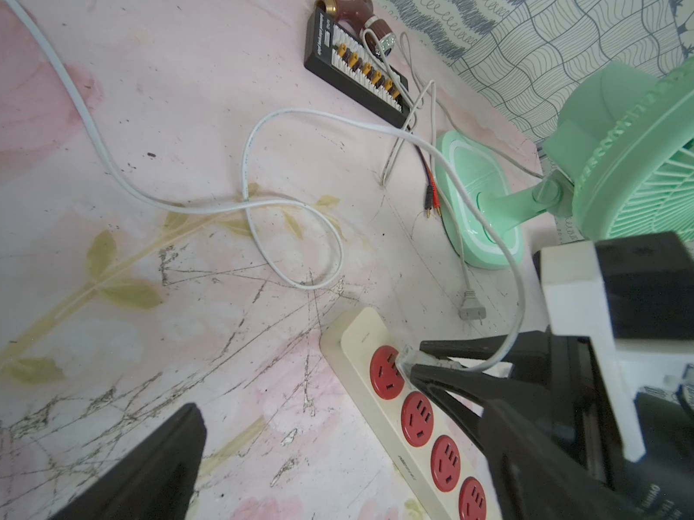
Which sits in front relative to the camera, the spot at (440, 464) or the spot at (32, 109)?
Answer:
spot at (32, 109)
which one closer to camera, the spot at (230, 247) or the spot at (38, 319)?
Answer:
spot at (38, 319)
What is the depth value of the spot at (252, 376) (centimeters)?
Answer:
19.8
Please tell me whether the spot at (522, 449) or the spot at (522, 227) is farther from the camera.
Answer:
spot at (522, 227)
